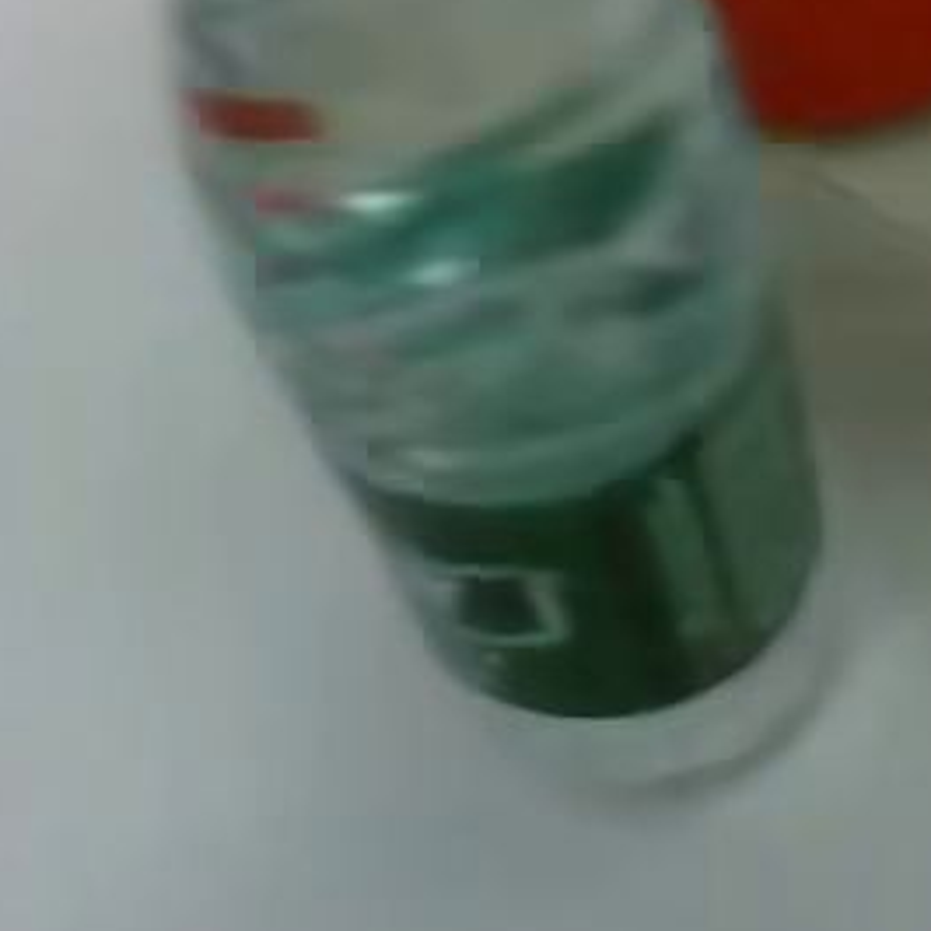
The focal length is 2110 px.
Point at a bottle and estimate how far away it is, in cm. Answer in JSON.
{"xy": [467, 148], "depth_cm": 19.4}
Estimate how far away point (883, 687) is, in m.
0.299
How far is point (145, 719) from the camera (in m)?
0.323
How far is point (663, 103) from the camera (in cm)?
20.3
